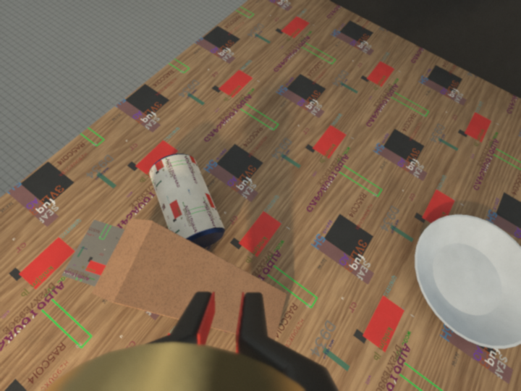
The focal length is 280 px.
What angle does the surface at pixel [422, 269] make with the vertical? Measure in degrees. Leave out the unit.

57

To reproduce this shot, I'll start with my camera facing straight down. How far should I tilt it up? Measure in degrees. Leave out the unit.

24

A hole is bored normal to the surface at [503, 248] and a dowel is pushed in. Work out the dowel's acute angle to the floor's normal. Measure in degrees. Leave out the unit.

33

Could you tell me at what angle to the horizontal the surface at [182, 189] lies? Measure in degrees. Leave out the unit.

4

